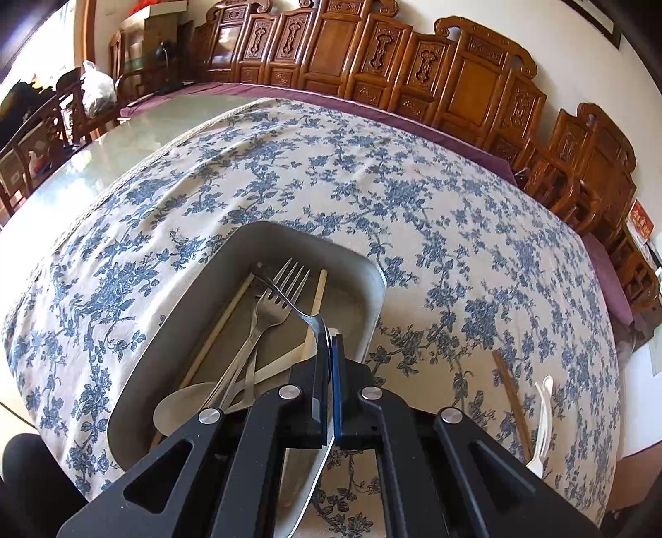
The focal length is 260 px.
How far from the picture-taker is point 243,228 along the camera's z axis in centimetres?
18.7

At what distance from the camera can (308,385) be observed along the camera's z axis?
8.4 cm

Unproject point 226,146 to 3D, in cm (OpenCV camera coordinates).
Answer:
(-17.5, -22.7, 36.8)

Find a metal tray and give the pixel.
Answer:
[265,232]

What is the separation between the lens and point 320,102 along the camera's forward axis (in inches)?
35.42

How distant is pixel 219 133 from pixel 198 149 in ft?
0.234

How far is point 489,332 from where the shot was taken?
0.752 ft

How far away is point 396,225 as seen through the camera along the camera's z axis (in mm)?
300

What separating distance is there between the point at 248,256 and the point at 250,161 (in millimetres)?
211

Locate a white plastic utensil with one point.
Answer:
[544,418]

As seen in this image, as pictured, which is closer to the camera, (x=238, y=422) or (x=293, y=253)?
(x=238, y=422)

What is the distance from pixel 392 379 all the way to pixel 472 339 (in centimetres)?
9.9

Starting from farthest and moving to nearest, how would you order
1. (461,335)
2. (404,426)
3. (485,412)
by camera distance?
1. (461,335)
2. (485,412)
3. (404,426)

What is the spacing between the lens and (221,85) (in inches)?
40.86

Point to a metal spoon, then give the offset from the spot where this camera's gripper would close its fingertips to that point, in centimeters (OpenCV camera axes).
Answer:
[290, 302], offset (-3.3, -1.8, 7.6)

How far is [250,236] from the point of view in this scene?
0.642 ft

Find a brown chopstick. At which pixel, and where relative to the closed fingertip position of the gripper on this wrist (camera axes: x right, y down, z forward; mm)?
(513, 402), offset (184, 87, 55)

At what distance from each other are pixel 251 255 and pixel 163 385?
129 millimetres

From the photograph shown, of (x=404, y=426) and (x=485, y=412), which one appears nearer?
(x=404, y=426)

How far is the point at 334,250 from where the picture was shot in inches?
7.65

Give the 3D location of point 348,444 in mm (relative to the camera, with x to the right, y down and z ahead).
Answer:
(6, 49, 65)
